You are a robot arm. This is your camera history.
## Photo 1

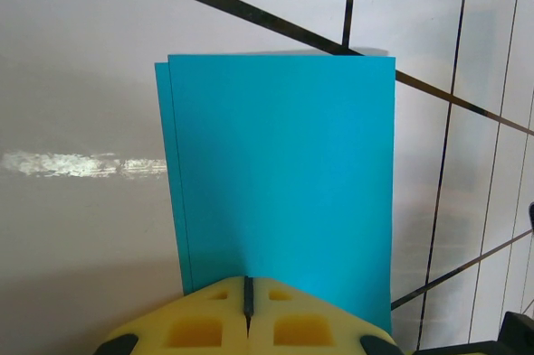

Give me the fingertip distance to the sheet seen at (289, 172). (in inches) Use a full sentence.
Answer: The Euclidean distance from the gripper fingertips to the sheet seen at (289, 172) is 1.4 inches.
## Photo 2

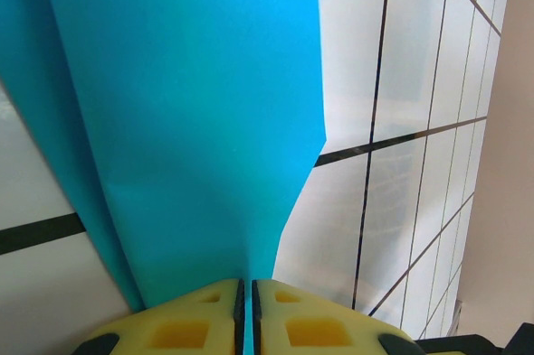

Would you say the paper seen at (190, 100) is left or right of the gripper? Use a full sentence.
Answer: To grasp the paper seen at (190, 100), the jaws have to slide left.
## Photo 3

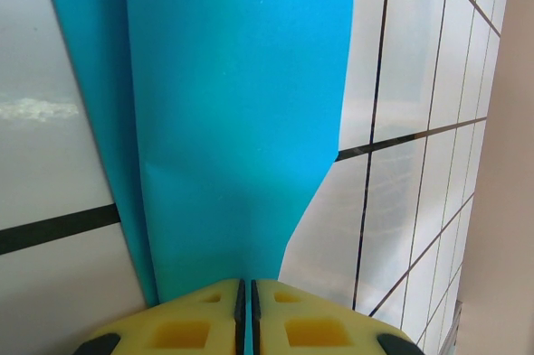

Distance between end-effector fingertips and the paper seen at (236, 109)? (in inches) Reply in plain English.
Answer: Straight-line range from the fingertips to the paper seen at (236, 109): 1.9 inches.
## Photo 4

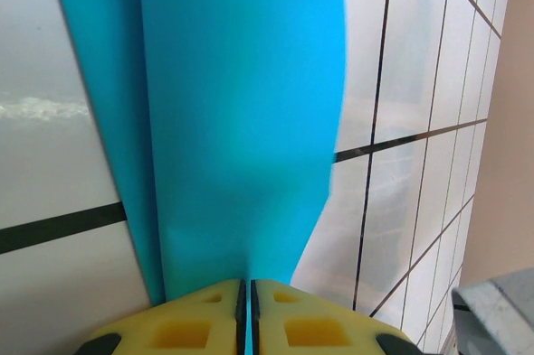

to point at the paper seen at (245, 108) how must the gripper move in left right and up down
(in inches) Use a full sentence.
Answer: For a straight-on approach to the paper seen at (245, 108), shift the end effector 0.0 inches left and 1.8 inches up.
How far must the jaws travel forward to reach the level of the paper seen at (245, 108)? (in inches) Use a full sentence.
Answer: The approach-axis offset between the TCP and the paper seen at (245, 108) is 0.6 inches.
